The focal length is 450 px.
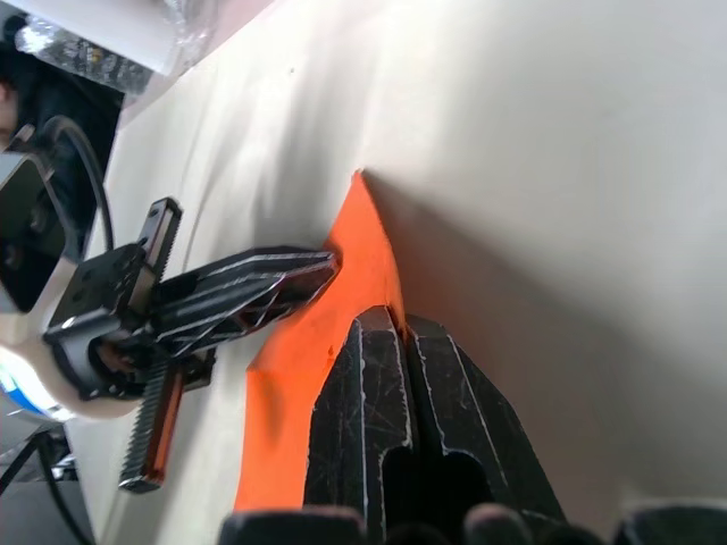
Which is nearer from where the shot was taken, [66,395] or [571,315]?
[571,315]

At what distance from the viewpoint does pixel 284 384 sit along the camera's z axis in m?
0.159

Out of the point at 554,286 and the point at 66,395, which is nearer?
the point at 554,286

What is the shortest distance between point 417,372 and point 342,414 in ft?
0.047

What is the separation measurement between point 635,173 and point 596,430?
2.06 inches

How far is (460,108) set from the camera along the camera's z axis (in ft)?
0.440

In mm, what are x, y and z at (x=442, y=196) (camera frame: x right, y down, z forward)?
(23, -22, 131)

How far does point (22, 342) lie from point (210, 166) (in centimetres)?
17.4

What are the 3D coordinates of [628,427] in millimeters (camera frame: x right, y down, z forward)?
(48, 28, 80)

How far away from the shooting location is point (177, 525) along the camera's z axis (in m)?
0.210

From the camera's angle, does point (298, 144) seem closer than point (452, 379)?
No

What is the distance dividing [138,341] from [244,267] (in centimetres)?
4.9

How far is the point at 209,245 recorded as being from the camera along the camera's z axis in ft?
0.878

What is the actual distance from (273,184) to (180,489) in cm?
15.7

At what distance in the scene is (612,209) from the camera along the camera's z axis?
92mm

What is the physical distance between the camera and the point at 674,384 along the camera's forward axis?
3.06 inches

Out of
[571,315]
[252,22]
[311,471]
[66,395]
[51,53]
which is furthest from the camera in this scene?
[51,53]

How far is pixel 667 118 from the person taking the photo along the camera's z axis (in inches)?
3.50

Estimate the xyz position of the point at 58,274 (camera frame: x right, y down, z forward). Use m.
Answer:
(-0.115, 0.001, 0.166)

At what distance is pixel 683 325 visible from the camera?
0.258 feet

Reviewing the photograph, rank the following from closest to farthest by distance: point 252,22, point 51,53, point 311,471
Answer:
point 311,471
point 252,22
point 51,53

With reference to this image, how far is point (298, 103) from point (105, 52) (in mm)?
399

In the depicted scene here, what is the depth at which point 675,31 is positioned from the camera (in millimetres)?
92
